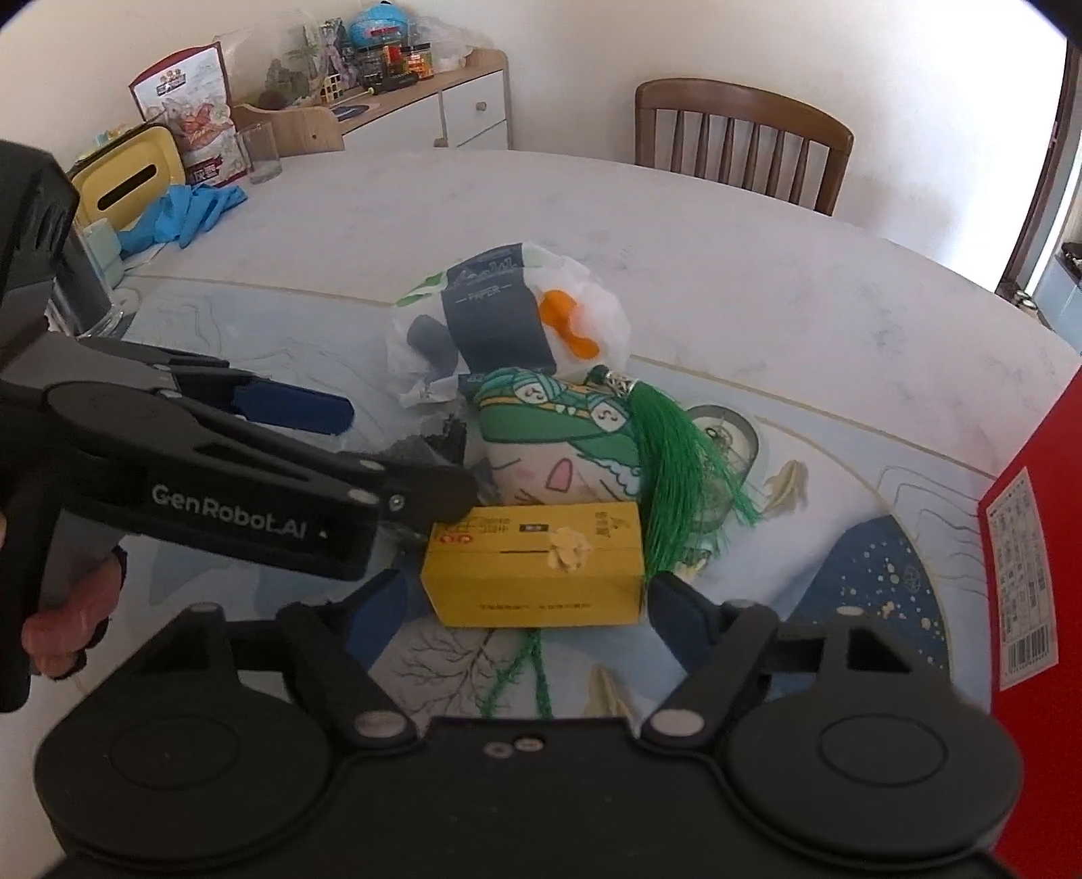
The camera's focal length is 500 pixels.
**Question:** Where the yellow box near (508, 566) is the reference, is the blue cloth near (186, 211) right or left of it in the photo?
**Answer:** left

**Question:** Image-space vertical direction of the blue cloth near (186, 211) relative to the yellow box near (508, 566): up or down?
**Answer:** up

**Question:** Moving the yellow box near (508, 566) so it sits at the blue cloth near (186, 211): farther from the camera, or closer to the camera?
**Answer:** farther

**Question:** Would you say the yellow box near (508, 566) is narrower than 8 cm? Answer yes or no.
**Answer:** yes

